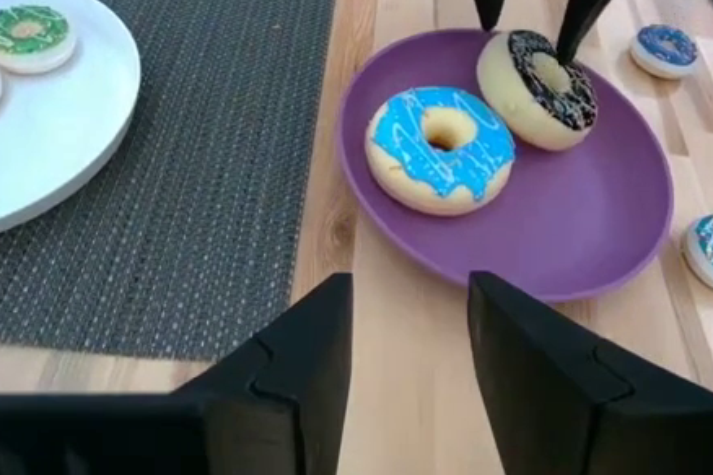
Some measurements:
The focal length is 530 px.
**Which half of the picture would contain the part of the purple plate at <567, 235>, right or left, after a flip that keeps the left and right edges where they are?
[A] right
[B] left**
A

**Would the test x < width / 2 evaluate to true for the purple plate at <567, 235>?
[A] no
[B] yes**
A

